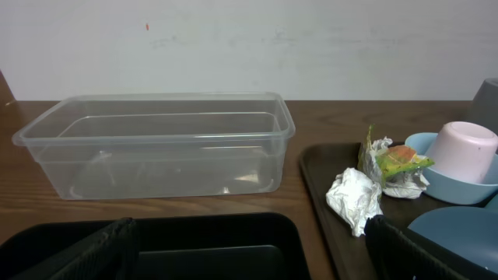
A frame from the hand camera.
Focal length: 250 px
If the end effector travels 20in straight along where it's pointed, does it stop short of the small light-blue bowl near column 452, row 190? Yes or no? No.
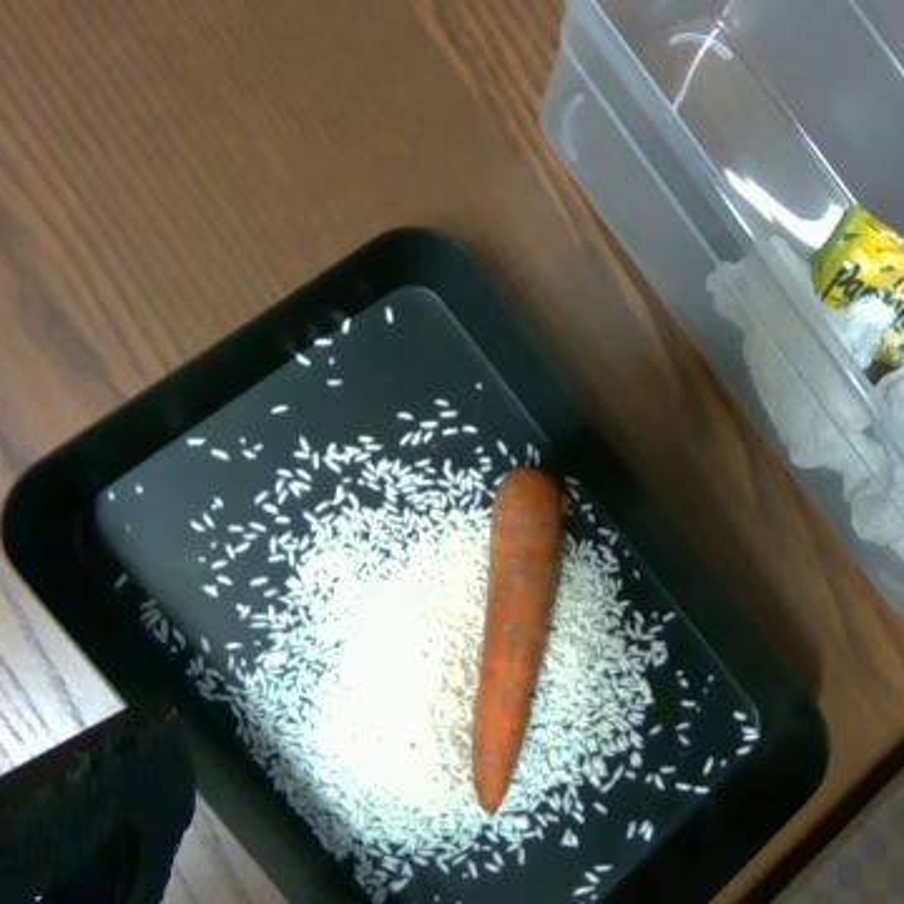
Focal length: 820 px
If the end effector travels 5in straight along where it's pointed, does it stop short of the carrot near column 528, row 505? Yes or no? Yes.
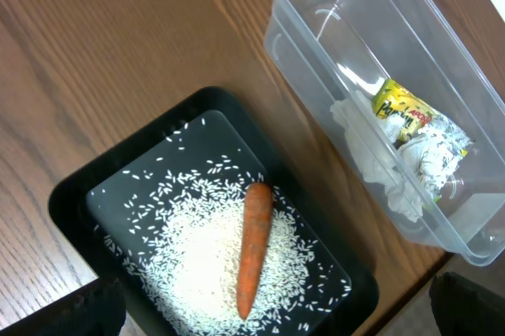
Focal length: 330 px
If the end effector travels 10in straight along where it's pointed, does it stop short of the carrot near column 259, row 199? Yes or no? No.
